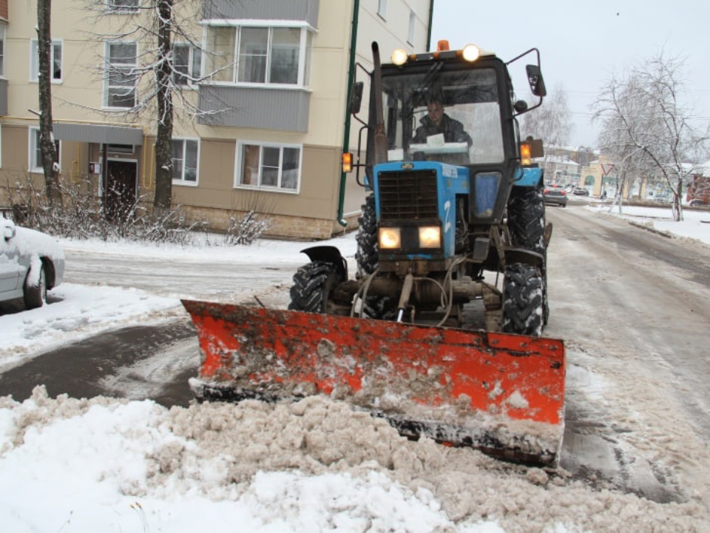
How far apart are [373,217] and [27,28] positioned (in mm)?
18389

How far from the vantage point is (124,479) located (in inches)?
129

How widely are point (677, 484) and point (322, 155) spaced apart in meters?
14.6

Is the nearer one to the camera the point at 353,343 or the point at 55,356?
the point at 353,343

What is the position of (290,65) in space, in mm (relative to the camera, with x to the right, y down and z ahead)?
(-1820, -5647, 17000)

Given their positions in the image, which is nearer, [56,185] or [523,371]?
[523,371]

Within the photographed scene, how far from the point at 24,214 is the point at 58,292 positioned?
743 cm

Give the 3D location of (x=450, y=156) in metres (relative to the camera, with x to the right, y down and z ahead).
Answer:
(0.92, -1.06, 5.85)

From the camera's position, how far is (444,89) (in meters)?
5.83

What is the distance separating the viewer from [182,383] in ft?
16.6

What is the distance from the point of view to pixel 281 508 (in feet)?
10.1

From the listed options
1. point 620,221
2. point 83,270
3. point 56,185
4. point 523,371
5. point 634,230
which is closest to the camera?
point 523,371

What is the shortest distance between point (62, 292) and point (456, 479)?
6.73 m

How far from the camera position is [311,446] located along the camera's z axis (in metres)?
3.59

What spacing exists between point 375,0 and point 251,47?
4382mm

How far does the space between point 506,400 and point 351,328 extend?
114 centimetres

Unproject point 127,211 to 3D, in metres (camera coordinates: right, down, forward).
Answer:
(-5.67, -1.37, 15.08)

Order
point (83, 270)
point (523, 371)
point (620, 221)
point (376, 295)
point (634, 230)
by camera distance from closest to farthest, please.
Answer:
point (523, 371), point (376, 295), point (83, 270), point (634, 230), point (620, 221)

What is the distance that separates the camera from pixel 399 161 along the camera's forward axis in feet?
19.5

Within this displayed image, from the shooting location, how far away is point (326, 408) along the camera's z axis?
388 centimetres

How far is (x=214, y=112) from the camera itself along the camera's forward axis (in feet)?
54.2

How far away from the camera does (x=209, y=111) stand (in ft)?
55.5

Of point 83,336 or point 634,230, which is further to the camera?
point 634,230
